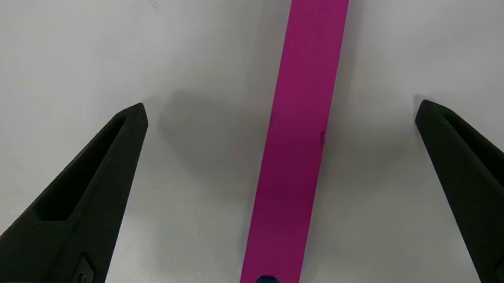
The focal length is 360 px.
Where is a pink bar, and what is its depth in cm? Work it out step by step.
Position in the image: (296, 132)
Opposite edges: (269, 124), (325, 134)
Span in the image = sqrt((325 - 269)^2 + (134 - 124)^2) = 57 px
Actual span ≈ 2.0 cm
Distance from the camera = focal length * actual span / span in the image = 360 * 2.0 / 57 = 12.6 cm
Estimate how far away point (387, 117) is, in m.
0.137
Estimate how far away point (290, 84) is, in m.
0.125
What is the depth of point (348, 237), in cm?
13.4
